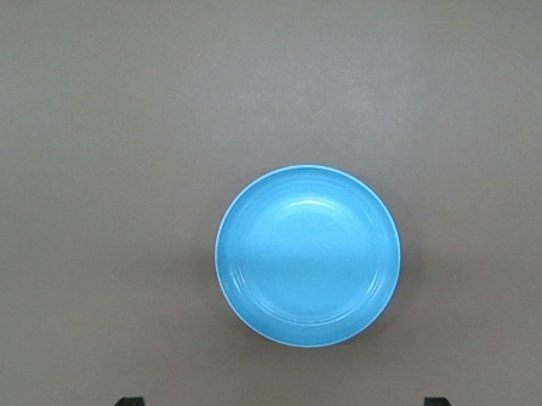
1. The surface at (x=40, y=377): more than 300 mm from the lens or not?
yep
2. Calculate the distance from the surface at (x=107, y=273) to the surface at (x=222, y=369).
Best guess: 17.0 cm.
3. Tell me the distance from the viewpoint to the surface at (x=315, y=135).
Roughly 50.9 cm.
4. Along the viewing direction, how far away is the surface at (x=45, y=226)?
Roughly 54.7 cm.
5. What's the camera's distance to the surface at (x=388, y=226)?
I'd estimate 48.9 cm.
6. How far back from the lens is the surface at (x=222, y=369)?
Roughly 54.0 cm.
